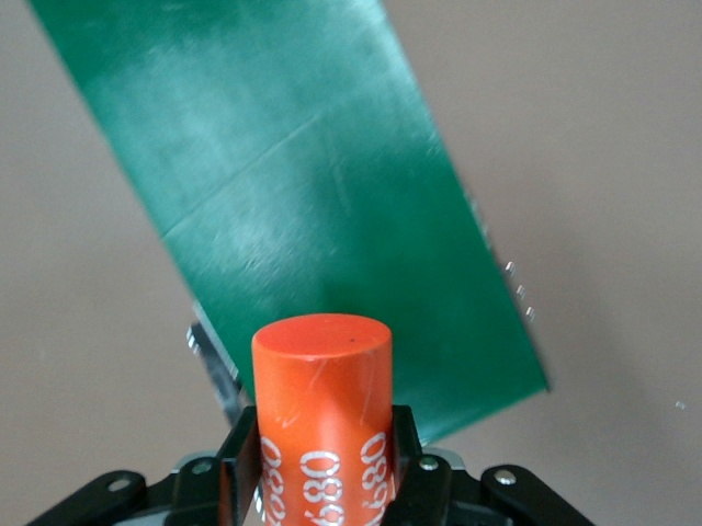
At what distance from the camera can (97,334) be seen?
28.9 centimetres

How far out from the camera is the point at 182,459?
300mm

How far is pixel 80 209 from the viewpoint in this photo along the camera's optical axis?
277 millimetres

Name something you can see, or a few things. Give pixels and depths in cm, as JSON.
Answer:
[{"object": "cylinder", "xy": [320, 421], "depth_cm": 11.9}, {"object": "belt", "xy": [286, 197], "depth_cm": 21.2}]

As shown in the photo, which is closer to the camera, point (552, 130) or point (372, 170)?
point (372, 170)

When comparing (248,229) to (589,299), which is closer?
(248,229)

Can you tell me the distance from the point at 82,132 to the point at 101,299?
0.361 feet

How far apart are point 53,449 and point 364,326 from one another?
290 millimetres

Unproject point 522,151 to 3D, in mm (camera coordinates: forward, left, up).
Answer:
(282, -112, 77)

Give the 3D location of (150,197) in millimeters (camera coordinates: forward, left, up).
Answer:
(210, 101, 35)

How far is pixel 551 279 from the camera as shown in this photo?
294 mm

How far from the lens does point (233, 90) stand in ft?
0.67

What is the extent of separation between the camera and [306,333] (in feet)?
0.44

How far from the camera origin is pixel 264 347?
0.12 meters

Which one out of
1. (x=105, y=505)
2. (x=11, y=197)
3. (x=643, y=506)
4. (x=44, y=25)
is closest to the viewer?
(x=105, y=505)

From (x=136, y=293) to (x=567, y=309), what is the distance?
0.978ft

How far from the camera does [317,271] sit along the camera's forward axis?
0.22 m

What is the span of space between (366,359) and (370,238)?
0.10 meters
